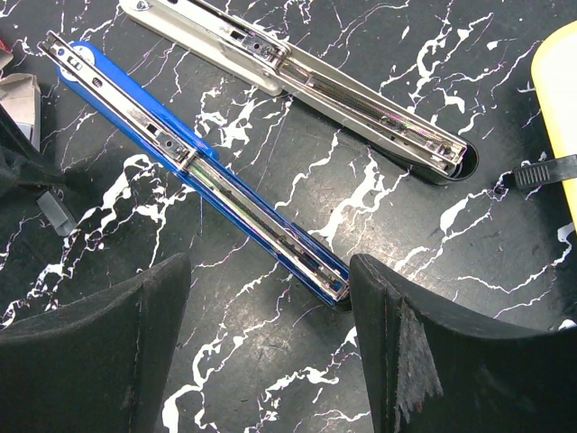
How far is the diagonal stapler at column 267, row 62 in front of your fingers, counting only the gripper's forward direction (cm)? About 14.4cm
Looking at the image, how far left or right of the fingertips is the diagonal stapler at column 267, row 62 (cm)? Left: 0.4cm
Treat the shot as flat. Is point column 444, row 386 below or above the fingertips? Below
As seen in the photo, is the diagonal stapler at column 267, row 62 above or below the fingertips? Above
